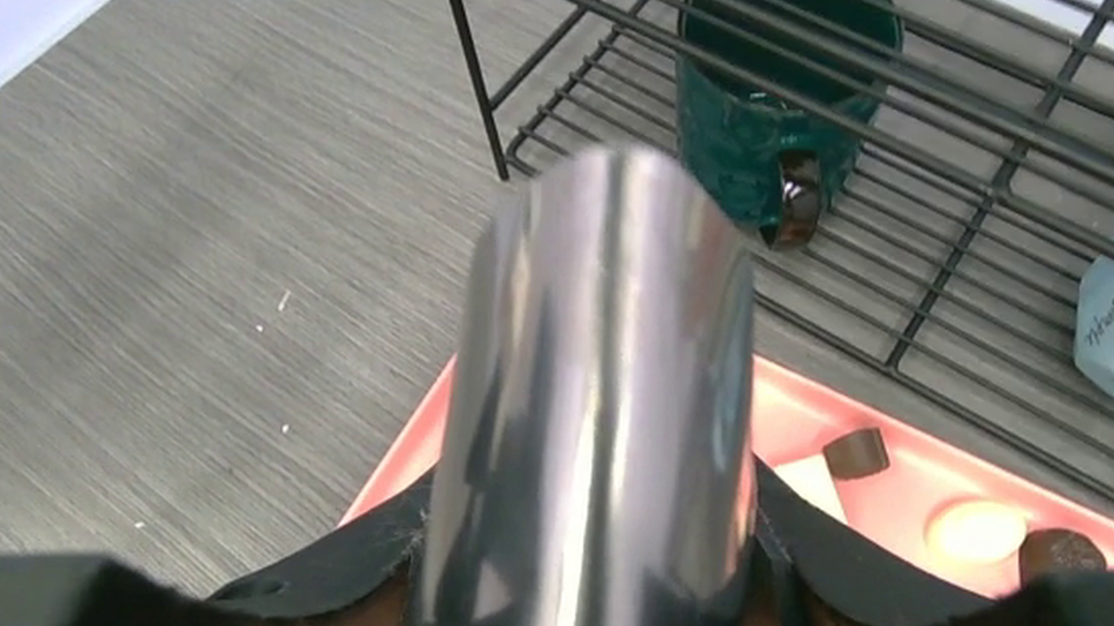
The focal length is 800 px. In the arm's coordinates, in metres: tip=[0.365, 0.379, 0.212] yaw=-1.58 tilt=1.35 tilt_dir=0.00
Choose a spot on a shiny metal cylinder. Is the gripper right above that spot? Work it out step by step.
Shiny metal cylinder: at (594, 498)
Going straight down, the gripper lands at: (608, 457)
Offset right in the picture ≈ 0.003 m
Offset up in the picture ≈ -0.027 m
Picture right, in the arm's axes = (cos(yaw), sin(yaw)) = (cos(-1.58), sin(-1.58)) = (-0.009, -1.000)
Picture up, in the arm's axes = (-sin(yaw), cos(yaw)) = (1.000, -0.009)
Move = offset right × picture right + offset up × picture up = 0.003 × (-0.009, -1.000) + (-0.027) × (1.000, -0.009) = (-0.027, -0.003) m
Target = tip + move = (0.365, 0.379) + (-0.027, -0.003) = (0.338, 0.376) m
Distance to move = √((-0.027)² + (-0.003)²) = 0.027 m
Lined up (within 0.02 m)? 0.027 ≥ 0.02, so no
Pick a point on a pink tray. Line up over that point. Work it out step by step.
Pink tray: at (797, 413)
Going straight down, the gripper lands at: (608, 457)
Offset right in the picture ≈ 0.068 m
Offset up in the picture ≈ 0.086 m
Picture right, in the arm's axes = (cos(yaw), sin(yaw)) = (cos(-1.58), sin(-1.58)) = (-0.009, -1.000)
Picture up, in the arm's axes = (-sin(yaw), cos(yaw)) = (1.000, -0.009)
Move = offset right × picture right + offset up × picture up = 0.068 × (-0.009, -1.000) + 0.086 × (1.000, -0.009) = (0.085, -0.069) m
Target = tip + move = (0.365, 0.379) + (0.085, -0.069) = (0.450, 0.310) m
Distance to move = √(0.085² + (-0.069)²) = 0.109 m
Lined up before the move (within 0.02 m)? 0.109 ≥ 0.02, so no
